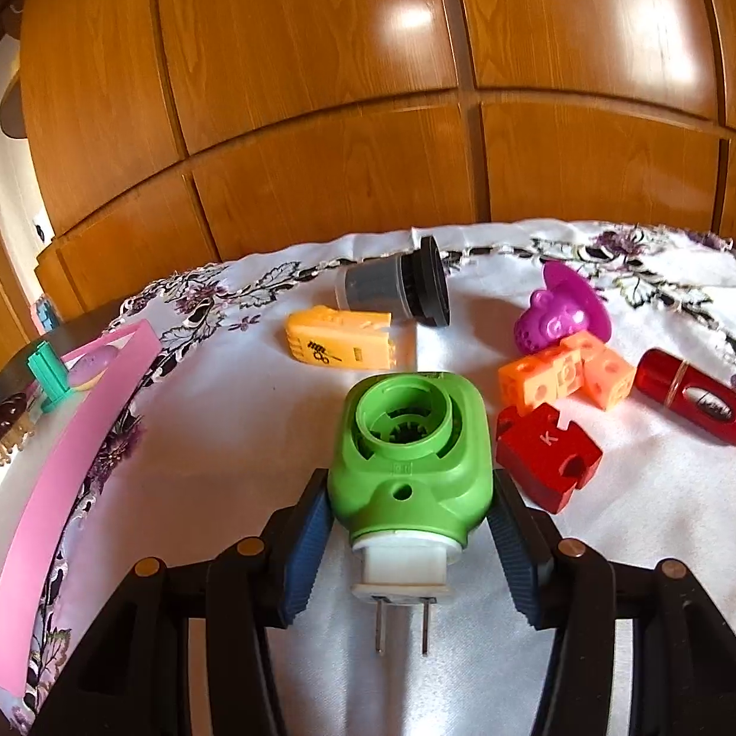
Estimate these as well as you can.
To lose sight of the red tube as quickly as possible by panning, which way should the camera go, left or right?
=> Left
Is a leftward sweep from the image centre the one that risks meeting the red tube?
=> No
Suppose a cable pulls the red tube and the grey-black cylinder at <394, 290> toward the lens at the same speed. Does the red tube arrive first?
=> Yes
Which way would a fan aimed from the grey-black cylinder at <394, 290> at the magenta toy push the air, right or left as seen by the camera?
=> Right
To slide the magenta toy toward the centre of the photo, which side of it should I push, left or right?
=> Right
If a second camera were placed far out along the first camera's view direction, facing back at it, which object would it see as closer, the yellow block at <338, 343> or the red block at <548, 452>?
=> The yellow block
